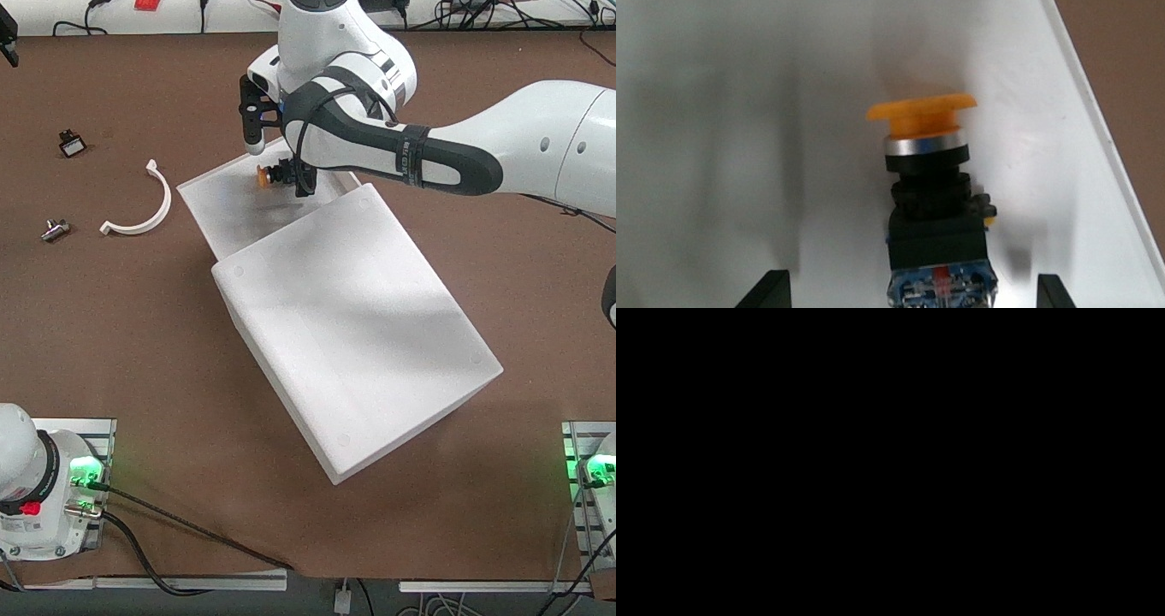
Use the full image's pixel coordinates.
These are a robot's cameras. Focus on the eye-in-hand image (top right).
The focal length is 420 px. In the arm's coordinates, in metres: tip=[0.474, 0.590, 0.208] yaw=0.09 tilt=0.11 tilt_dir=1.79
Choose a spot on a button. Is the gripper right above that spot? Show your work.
Button: at (930, 216)
Where the gripper would land: (918, 283)
Offset right in the picture ≈ 0.006 m
Offset up in the picture ≈ 0.032 m
Picture right, in the arm's axes = (cos(yaw), sin(yaw)) = (cos(0.09), sin(0.09)) = (0.996, 0.090)
Picture up, in the arm's axes = (-sin(yaw), cos(yaw)) = (-0.090, 0.996)
Move = offset right × picture right + offset up × picture up = 0.006 × (0.996, 0.090) + 0.032 × (-0.090, 0.996) = (0.003, 0.032) m
Target = tip + move = (0.474, 0.590) + (0.003, 0.032) = (0.477, 0.622) m
Distance to move = √(0.003² + 0.032²) = 0.032 m
Lined up (within 0.02 m)? 0.032 ≥ 0.02, so no
